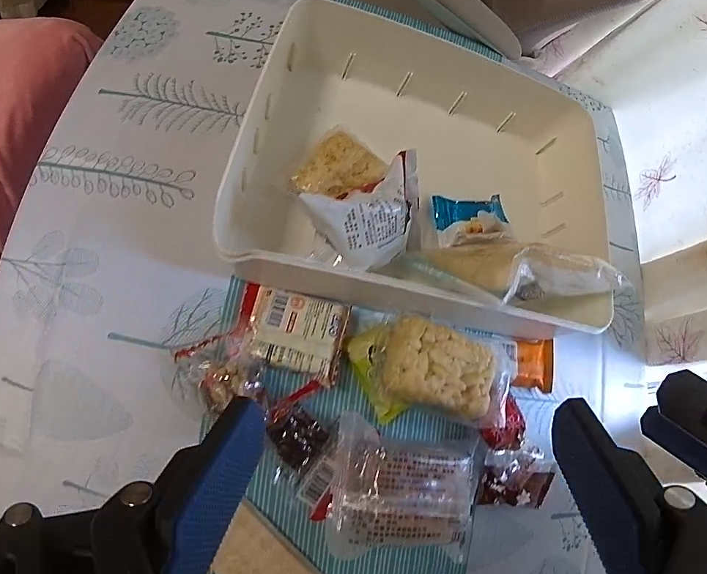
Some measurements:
As the crow flies, pixel <522, 138> to the rice cracker at pixel <332, 160> is 24.2 centimeters.
The distance from the camera to the biscuit block at pixel <267, 567> is 28.0 centimeters.
Measured in 3D, the distance from the blue packet at pixel <469, 215> to pixel <57, 228> is 36.2 centimeters.
Of the two, the rice cracker at pixel <332, 160> and the white pouch at pixel <365, 220>, the farther is the rice cracker.
